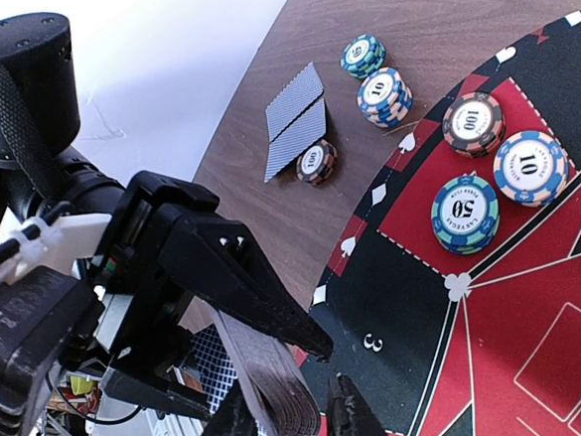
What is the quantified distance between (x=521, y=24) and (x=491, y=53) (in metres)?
0.034

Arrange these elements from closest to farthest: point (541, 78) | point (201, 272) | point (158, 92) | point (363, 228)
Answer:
point (201, 272) → point (541, 78) → point (363, 228) → point (158, 92)

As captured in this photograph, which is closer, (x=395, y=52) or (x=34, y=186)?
(x=34, y=186)

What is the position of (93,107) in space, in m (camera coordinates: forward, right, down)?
(0.469, -0.324, -0.180)

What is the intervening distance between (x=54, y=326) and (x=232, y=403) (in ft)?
0.157

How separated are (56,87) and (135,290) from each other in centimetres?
9.2

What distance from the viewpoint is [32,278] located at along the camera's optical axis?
71mm

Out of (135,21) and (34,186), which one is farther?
(135,21)

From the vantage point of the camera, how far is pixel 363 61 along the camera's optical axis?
0.854 feet

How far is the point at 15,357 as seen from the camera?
4.8cm

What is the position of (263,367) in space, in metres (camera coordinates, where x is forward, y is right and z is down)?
(0.102, -0.009, 0.049)

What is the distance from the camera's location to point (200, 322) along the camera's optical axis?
370 mm

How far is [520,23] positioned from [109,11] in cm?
54.1

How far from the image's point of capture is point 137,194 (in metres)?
0.118

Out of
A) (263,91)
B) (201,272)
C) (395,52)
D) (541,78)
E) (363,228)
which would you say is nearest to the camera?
(201,272)

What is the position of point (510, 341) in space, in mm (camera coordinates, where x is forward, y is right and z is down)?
(133, 108, 61)

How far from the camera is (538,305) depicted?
0.128 meters

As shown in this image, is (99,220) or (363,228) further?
(363,228)

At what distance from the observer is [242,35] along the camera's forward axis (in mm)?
507

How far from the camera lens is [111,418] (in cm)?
54.7

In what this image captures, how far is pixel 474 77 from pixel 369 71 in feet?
0.342

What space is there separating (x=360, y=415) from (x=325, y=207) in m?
0.211

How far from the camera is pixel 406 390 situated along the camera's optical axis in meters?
0.166
